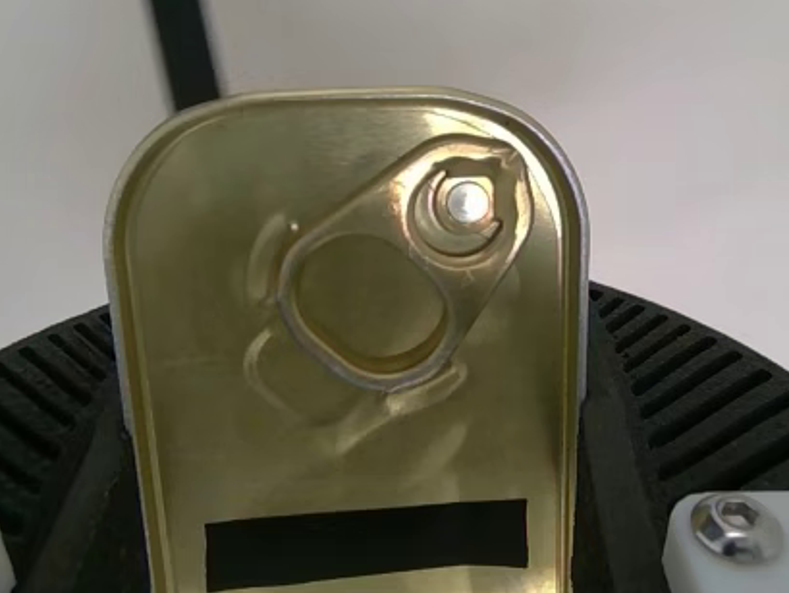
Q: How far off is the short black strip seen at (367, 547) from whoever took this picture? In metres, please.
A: ~0.091 metres
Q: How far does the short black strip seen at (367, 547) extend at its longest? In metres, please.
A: ~0.038 metres
